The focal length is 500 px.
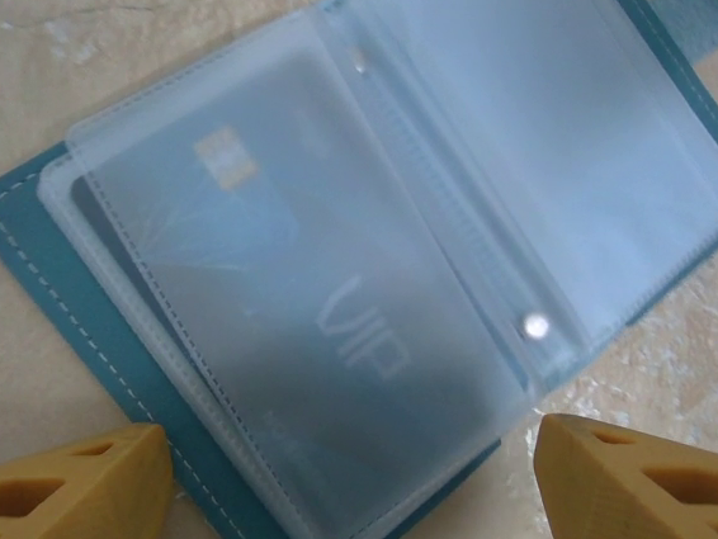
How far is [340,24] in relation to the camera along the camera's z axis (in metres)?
0.108

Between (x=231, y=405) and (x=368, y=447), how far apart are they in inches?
1.17

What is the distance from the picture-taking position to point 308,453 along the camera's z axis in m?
0.101

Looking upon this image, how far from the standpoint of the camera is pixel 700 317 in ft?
0.441

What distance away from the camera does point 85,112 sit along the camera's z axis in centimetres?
9.7

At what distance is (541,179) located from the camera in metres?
0.117

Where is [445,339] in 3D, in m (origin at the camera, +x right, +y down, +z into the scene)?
(0.019, 0.015, 0.108)

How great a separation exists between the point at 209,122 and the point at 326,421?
6.5 centimetres

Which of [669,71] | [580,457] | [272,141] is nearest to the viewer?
[580,457]

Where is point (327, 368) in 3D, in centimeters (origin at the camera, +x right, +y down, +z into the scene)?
(-0.6, 2.0, 10.0)

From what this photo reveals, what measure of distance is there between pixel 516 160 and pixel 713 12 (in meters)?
0.081

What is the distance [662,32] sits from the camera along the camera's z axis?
0.131m

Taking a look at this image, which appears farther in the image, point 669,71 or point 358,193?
point 669,71

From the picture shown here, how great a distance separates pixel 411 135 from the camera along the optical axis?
109 mm

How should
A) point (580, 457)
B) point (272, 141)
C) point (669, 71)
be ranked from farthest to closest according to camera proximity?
point (669, 71)
point (272, 141)
point (580, 457)

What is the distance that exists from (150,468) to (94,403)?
0.062 ft

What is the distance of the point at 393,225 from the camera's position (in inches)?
4.17

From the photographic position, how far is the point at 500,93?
0.380 feet

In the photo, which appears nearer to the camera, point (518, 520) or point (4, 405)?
point (4, 405)

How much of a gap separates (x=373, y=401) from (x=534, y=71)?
0.086m

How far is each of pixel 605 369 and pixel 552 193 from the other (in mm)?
47

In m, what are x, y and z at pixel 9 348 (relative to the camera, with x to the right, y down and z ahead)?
(-0.066, 0.015, 0.091)
